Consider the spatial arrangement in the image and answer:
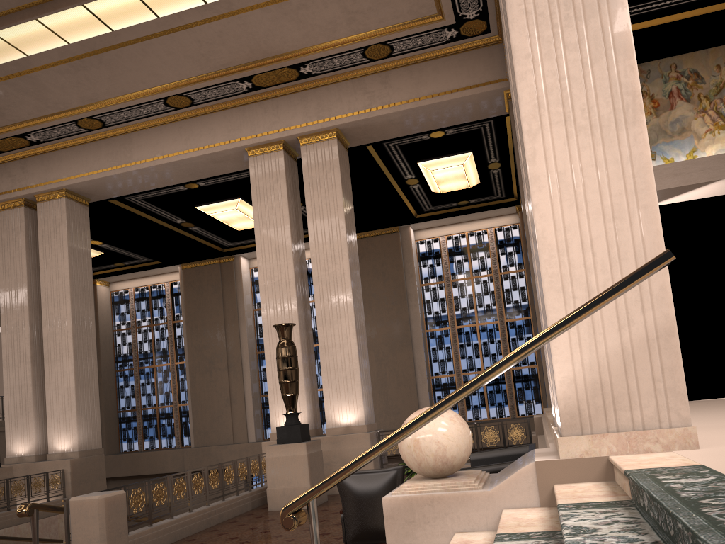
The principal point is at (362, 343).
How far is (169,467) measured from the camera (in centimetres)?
1876

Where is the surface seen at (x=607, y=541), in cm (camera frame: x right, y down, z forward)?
(86, 69, 219)

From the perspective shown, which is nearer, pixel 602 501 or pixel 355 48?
pixel 602 501

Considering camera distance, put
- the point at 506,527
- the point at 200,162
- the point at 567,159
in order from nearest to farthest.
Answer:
the point at 506,527, the point at 567,159, the point at 200,162

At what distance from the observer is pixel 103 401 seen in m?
19.8

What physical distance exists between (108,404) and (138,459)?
7.45ft

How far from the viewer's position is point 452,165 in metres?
13.4

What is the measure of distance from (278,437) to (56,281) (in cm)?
633

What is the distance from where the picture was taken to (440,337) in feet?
58.3

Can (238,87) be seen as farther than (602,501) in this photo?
Yes

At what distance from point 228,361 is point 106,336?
4.65 metres

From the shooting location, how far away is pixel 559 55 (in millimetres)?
3822

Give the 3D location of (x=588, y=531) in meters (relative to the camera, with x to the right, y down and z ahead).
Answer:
(0.85, 0.71, 2.36)

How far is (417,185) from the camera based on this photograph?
48.8ft

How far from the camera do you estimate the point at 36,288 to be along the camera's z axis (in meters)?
12.9

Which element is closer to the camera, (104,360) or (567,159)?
(567,159)

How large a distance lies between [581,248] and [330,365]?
744 centimetres

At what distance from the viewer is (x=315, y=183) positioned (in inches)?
440

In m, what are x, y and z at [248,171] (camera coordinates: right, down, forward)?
(-2.30, -3.49, 12.63)

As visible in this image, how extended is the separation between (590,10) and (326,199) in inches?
300

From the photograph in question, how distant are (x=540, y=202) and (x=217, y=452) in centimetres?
1599

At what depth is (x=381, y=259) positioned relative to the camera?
1772 centimetres

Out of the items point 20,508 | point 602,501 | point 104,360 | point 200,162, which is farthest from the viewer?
point 104,360
